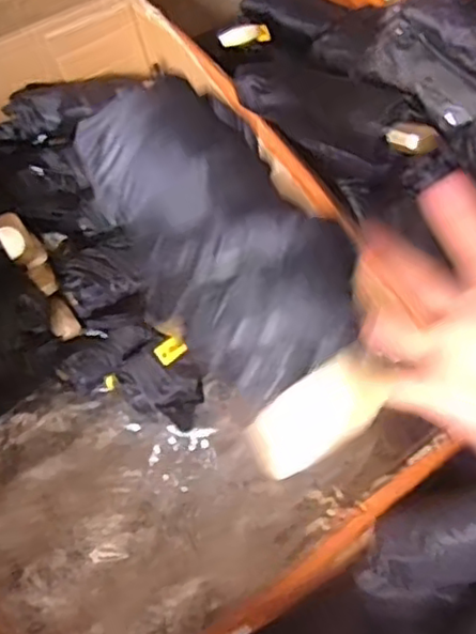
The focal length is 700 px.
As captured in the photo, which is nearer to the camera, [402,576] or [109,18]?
[402,576]

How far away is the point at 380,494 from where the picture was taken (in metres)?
0.459

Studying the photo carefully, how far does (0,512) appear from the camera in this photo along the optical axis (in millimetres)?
623

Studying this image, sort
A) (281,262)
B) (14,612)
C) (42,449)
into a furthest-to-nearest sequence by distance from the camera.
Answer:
(42,449), (14,612), (281,262)

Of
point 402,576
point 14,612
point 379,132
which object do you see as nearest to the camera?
point 402,576

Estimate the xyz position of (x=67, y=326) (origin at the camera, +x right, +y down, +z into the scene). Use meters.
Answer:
(-0.158, 0.008, 0.650)

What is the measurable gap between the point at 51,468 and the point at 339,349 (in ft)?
1.443

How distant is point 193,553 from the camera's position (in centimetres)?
57.9

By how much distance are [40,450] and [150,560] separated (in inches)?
6.13

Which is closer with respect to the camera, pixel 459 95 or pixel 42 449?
pixel 459 95

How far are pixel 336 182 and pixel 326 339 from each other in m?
0.355

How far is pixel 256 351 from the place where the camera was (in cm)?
27.2

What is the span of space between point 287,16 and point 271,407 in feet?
2.164

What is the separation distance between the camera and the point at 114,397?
26.76 inches

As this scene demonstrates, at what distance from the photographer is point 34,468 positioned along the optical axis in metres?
0.643

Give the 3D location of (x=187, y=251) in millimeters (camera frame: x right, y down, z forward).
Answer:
(-20, -26, 275)

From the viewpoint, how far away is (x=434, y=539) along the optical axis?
0.430 m

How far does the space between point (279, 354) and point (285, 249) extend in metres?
0.041

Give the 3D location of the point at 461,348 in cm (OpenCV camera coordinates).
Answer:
(11.8, 1.6, 37.2)

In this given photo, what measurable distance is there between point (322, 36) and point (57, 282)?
1.136ft

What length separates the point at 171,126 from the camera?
0.956ft

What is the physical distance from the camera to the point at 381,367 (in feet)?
1.265

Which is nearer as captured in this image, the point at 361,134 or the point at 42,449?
the point at 361,134
